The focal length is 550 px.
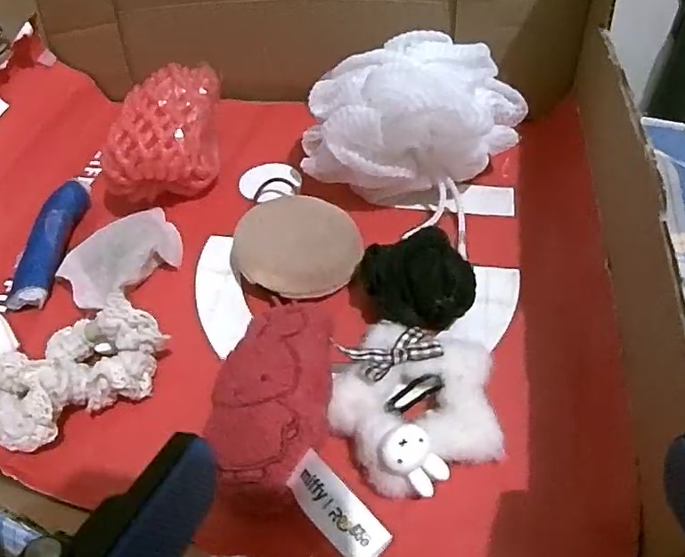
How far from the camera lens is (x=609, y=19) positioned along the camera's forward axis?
0.208 meters

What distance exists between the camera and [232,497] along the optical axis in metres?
0.157

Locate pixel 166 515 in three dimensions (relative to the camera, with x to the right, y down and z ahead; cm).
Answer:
(-3.3, 4.1, 8.7)

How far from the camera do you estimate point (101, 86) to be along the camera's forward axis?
1.111 ft

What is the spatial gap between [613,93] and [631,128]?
3.4cm

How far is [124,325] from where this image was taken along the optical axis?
0.184 metres

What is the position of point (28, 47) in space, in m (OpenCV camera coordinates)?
(-0.218, -0.151, 0.300)

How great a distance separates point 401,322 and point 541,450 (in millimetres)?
67

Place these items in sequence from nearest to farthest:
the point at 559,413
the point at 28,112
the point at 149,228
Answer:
the point at 559,413 → the point at 149,228 → the point at 28,112

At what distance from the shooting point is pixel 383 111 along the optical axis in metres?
0.211

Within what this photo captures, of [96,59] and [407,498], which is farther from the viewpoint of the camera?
[96,59]

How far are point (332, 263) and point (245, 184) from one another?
7.9cm

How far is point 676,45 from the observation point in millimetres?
974

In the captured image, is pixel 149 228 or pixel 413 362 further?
pixel 149 228

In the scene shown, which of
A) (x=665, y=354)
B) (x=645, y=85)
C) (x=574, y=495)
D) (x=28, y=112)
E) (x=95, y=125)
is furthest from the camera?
(x=645, y=85)

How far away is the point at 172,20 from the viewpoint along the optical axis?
294 millimetres

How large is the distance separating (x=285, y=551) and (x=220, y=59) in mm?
272

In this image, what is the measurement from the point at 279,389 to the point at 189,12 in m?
0.241

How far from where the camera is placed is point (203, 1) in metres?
0.281

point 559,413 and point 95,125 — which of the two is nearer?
point 559,413

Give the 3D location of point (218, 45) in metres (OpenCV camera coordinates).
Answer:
(-0.079, -0.138, 0.302)

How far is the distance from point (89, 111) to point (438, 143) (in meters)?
0.248

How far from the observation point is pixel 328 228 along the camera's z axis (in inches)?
9.07
